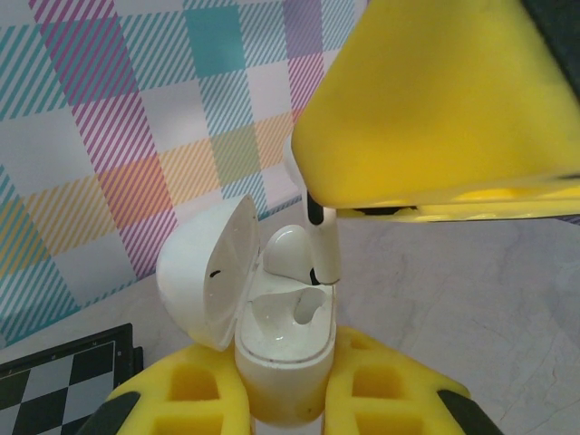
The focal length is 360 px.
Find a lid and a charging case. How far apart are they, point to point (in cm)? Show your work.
Lid: at (206, 262), depth ≈ 6.5 cm
Charging case: at (218, 292), depth ≈ 6.8 cm
Gap in the image plane ≈ 0.6 cm
Depth gap = 6.8 - 6.5 = 0.3 cm
Straight-line distance = √(gap in the image plane² + depth gap²) = √(0.6² + 0.3²) = 0.7 cm
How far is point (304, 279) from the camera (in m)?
0.083
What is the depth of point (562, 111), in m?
0.035
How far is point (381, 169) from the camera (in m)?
0.049
